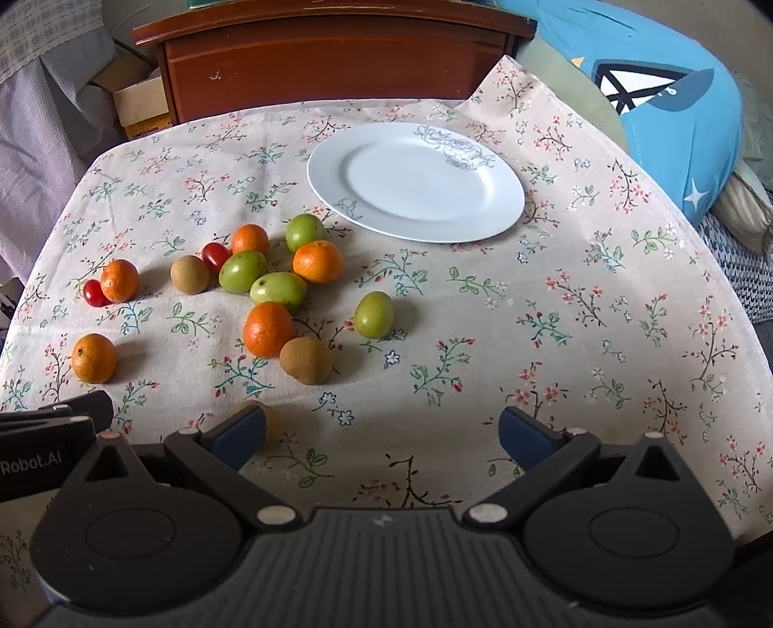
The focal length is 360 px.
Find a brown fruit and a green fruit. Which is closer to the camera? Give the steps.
Brown fruit: pixel (304, 358), depth ≈ 18.8 cm
Green fruit: pixel (374, 315), depth ≈ 21.2 cm
Depths: 18.8 < 21.2
Closer to the camera: brown fruit
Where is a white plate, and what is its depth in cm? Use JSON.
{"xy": [401, 179], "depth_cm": 32.0}
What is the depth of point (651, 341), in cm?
23.7
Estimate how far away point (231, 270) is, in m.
0.22
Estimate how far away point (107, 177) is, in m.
0.32
